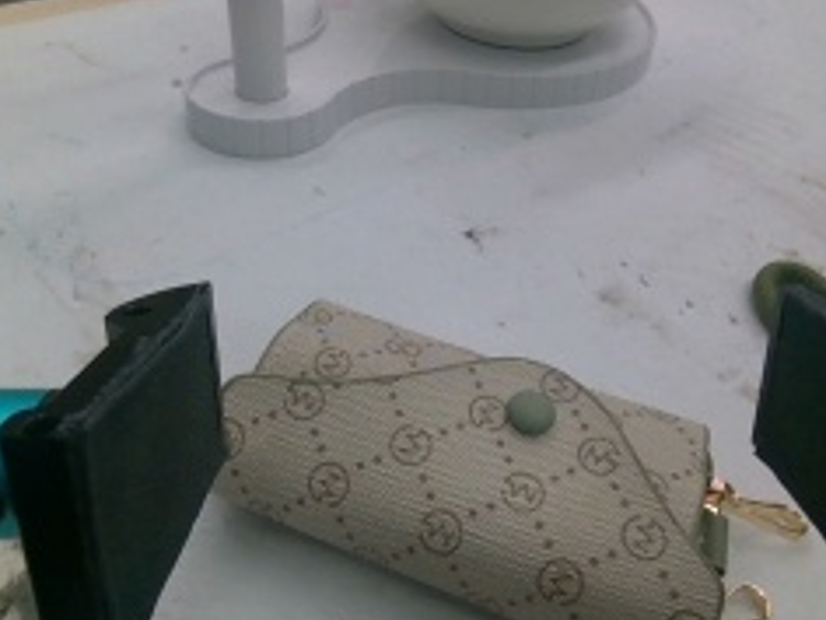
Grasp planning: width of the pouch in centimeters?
5.3 centimetres
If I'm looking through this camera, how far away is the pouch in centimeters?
15.1 centimetres
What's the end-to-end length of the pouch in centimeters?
10.4 centimetres
